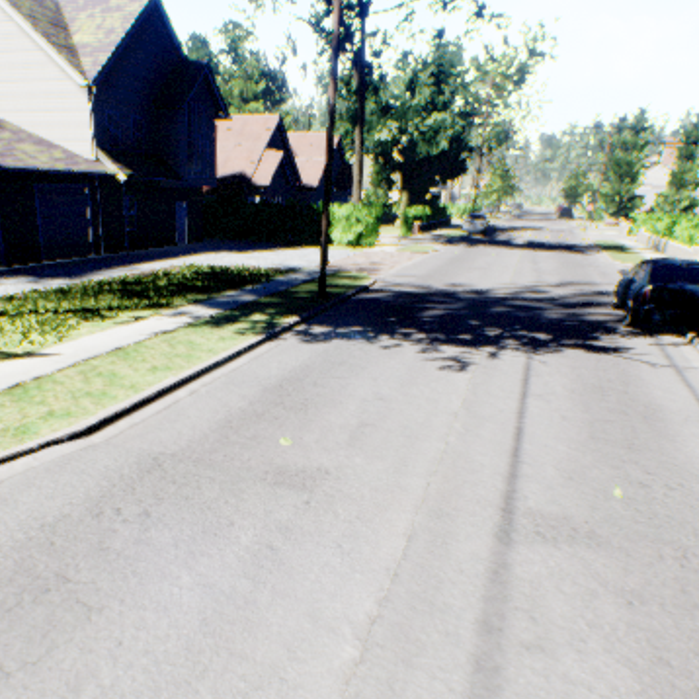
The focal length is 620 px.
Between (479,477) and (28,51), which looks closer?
(479,477)

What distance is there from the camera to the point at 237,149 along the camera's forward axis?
45.2 meters

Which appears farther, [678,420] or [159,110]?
[159,110]

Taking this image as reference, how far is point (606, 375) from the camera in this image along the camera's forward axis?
12.3 meters

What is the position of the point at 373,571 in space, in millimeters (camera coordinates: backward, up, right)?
(-5213, -1920, 206)

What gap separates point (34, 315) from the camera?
14592 mm

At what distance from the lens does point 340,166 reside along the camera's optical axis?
63.9 metres

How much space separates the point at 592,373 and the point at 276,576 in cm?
912

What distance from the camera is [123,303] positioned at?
16.6 m

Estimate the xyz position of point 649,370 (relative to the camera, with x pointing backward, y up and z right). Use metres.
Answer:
(-13.00, -0.52, 5.73)

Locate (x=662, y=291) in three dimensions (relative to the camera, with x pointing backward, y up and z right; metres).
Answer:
(-16.18, 1.19, 7.28)

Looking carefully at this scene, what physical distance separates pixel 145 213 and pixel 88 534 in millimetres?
29213

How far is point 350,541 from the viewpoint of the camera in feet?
18.6

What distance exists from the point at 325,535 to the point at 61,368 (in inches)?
265

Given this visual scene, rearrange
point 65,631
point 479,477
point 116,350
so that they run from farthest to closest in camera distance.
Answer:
point 116,350, point 479,477, point 65,631

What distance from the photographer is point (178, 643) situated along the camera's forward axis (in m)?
4.06

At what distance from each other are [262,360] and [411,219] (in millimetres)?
40485

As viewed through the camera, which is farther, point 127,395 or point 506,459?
point 127,395

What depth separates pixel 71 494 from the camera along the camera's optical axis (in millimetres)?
6072

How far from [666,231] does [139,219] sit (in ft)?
108

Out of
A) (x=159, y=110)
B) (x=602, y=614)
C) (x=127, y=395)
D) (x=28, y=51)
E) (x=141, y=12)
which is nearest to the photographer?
(x=602, y=614)

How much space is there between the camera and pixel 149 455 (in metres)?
7.24

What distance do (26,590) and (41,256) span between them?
77.5ft
